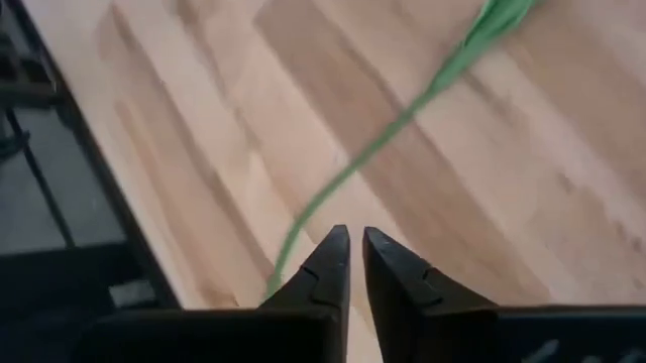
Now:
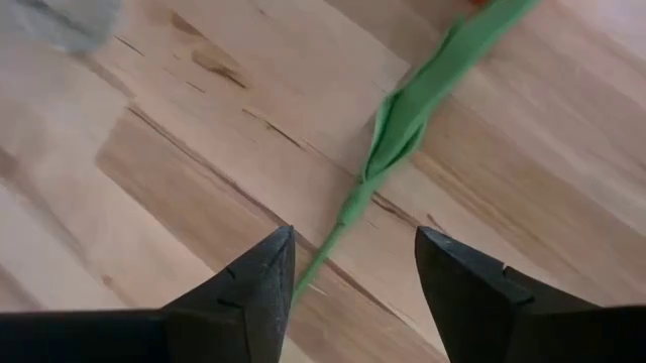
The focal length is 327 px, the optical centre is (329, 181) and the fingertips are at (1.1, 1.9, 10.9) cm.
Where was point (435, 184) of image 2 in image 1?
[520, 70]
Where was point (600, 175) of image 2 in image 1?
out of view
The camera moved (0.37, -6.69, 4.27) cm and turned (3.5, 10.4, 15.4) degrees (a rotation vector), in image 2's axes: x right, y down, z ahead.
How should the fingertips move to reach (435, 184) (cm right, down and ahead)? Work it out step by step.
Same point in image 1: (520, 70)
Lens distortion: small
Without the rotation = (520, 70) rotated by (-3.5, -10.4, -15.4) degrees = (416, 64)
Parallax in y = 64 − 184 = -120 px
Pixels from centre = 64 − 181 = -117 px
Depth = (focal length × move down − pixels from centre × move ahead) ÷ parallax = (327 × (-6.69) − (-117) × 4.27) ÷ (-120) = (-2187.63 − (-499.59)) ÷ (-120) = -1688.04 ÷ (-120) = 14.1 cm
Right of the camera = (x − centre x) × depth ÷ focal length = (435 − 329) × 14.1 ÷ 327 = 4.6 cm
Down from the camera = (y − centre y) × depth ÷ focal length = (184 − 181) × 14.1 ÷ 327 = 0.1 cm
From the fingertips = (right, down, depth) − fingertips = (4.6, 0.1, 14.1) − (1.1, 1.9, 10.9) = (3.5, -1.8, 3.2) cm
Between the fingers? no
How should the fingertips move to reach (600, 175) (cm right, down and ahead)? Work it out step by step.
Same point in image 1: out of view, so can't triangulate
Estimated depth ≈ 12.5 cm
Right of the camera = (x − centre x) × depth ÷ focal length = (600 − 329) × 12.5 ÷ 327 = 10.4 cm
Down from the camera = (y − centre y) × depth ÷ focal length = (175 − 181) × 12.5 ÷ 327 = -0.2 cm
From the fingertips = (right, down, depth) − fingertips = (10.4, -0.2, 12.5) − (1.1, 1.9, 10.9) = (9.3, -2.1, 1.6) cm
Between the fingers? no
